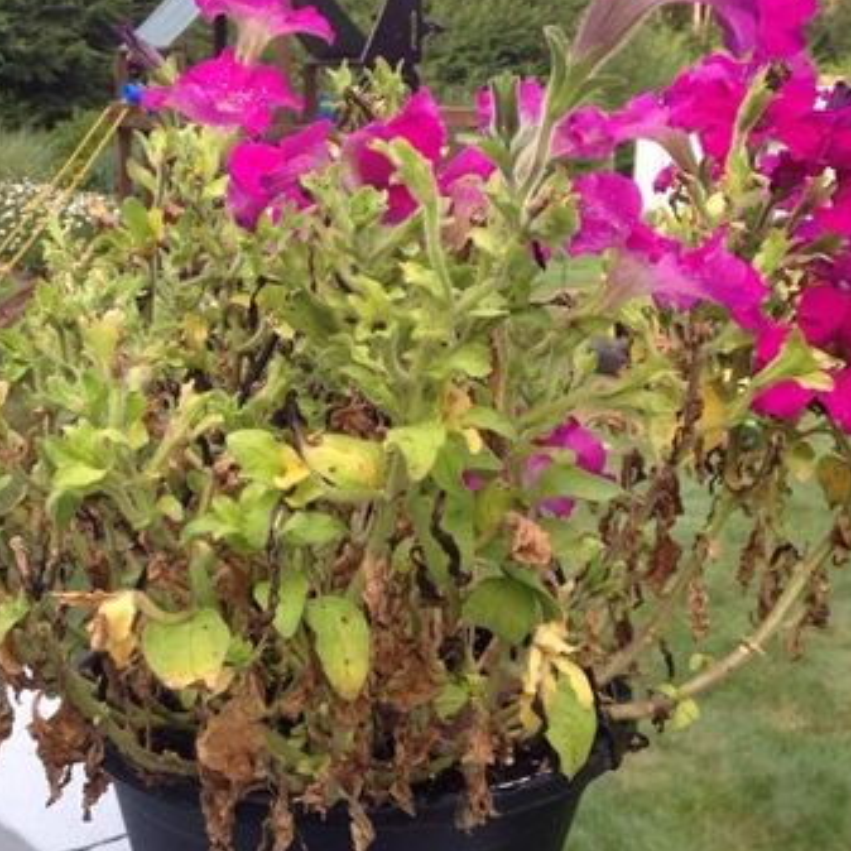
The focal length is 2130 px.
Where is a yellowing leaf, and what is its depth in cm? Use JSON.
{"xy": [571, 718], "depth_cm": 97.5}
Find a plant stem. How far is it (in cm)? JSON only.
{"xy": [738, 650], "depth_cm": 115.1}
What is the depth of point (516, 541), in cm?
96.7
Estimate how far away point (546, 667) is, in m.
0.966
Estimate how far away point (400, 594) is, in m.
1.013
